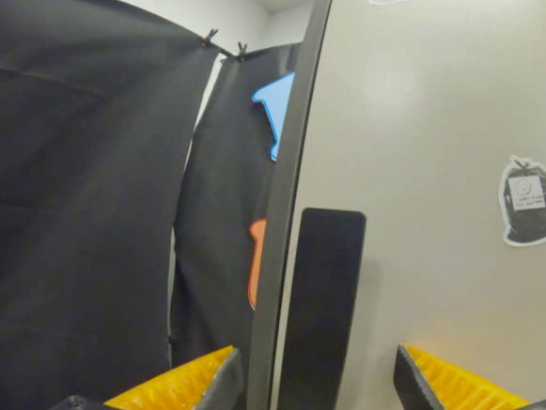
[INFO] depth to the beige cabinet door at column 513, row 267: 4.3 in
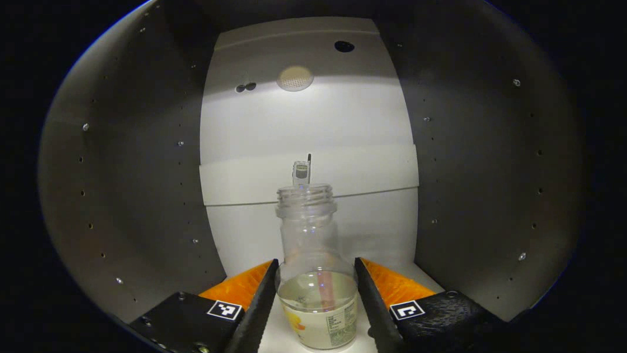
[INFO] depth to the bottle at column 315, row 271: 4.2 in
